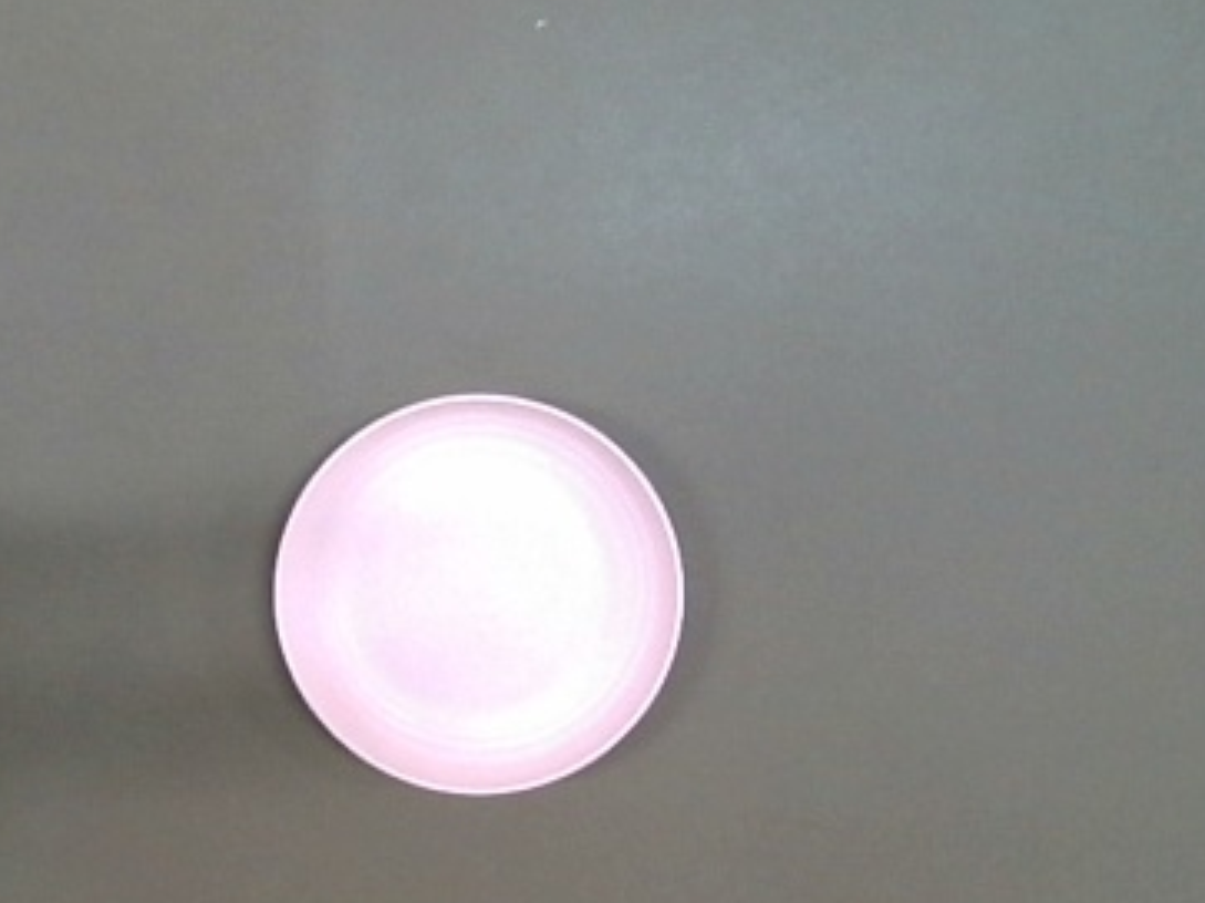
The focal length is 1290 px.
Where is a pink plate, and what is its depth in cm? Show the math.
Location: (479, 599)
Edges: (273, 595), (685, 595)
Apparent size = 685 - 273 = 412 px
True size ≈ 19.7 cm
Distance from the camera = focal length * true size / apparent size = 1290 * 19.7 / 412 = 61.7 cm
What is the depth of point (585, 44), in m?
0.599
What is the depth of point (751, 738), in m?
0.647
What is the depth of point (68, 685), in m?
0.655
